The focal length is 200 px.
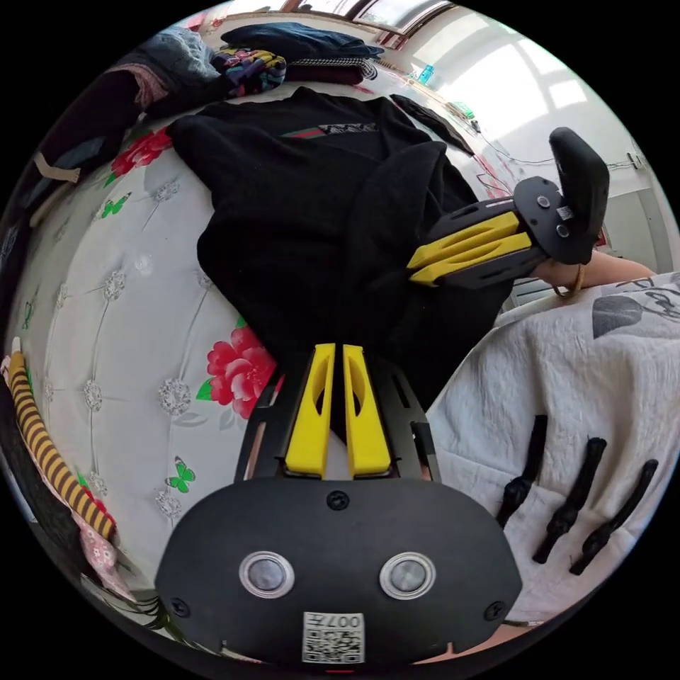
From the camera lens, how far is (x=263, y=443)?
65 mm

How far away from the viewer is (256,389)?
6.52 inches

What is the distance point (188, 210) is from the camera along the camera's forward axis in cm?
14.9

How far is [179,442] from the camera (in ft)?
0.440

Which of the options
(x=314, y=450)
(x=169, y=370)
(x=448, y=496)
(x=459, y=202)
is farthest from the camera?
(x=459, y=202)

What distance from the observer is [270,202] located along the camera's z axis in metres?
0.149

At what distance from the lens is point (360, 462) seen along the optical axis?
6.1 centimetres

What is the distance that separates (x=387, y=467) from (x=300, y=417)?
3.8 cm

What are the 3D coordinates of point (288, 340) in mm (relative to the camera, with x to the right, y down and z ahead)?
(-47, -5, 169)

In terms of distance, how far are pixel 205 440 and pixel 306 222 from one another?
0.223m

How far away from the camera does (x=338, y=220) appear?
0.178 metres

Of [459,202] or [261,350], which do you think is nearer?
[261,350]

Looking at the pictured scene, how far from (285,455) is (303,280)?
0.142 meters

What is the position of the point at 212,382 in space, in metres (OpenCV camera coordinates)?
(-0.116, 0.033, 0.153)

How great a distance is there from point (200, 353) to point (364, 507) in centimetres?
17.6

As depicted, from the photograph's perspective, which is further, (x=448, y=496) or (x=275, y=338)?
(x=275, y=338)

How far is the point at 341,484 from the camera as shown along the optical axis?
5.0 cm

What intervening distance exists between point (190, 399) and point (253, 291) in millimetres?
114

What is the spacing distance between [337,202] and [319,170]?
62 mm

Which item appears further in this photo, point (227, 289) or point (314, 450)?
point (227, 289)

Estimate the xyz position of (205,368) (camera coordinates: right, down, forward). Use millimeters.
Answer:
(-123, 21, 152)

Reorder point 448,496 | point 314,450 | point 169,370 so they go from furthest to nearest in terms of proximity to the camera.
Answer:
point 169,370
point 314,450
point 448,496

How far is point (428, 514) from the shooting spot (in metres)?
0.041
